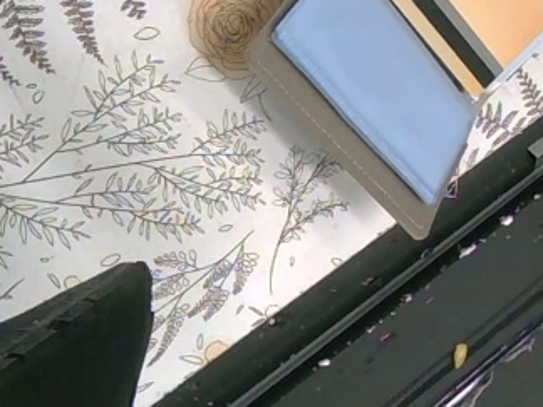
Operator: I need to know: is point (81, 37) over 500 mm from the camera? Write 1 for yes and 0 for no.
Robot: 0
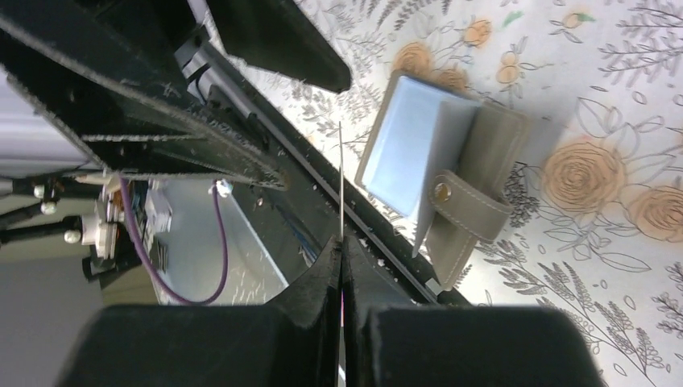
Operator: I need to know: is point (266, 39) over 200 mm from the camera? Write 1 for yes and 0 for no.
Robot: 0
